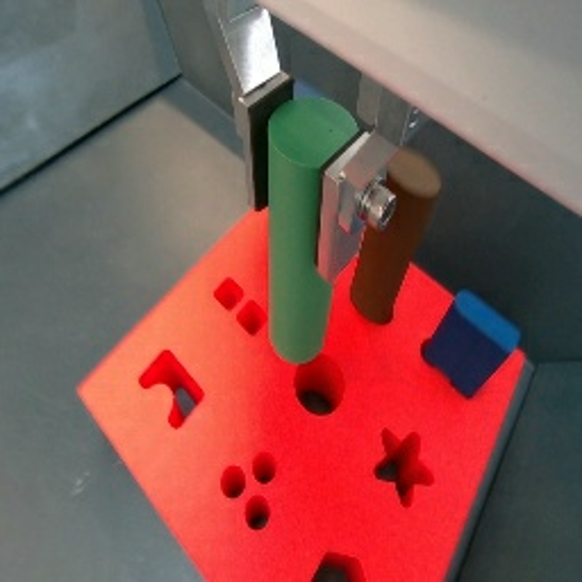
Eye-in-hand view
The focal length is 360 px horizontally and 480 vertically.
What's the depth of the point at (89, 46) in this frame? Report lengths in inches.
Answer: 16.7 in
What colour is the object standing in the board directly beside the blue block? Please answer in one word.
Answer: Brown
Which would the camera see as farther away: the point at (48, 358) or the point at (67, 485)?
Answer: the point at (48, 358)
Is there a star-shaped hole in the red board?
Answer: Yes, there is.
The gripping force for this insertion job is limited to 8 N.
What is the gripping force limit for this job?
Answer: The gripping force limit is 8 N.
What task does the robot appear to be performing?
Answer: Inserting a peg into a hole
please estimate depth for the cylinder at pixel (303, 230)
Report lengths in inches.
Answer: 5.5 in
How far is the point at (98, 87) beyond the point at (80, 380) as seen from the camera? Report lengths in inches.
Answer: 5.3 in
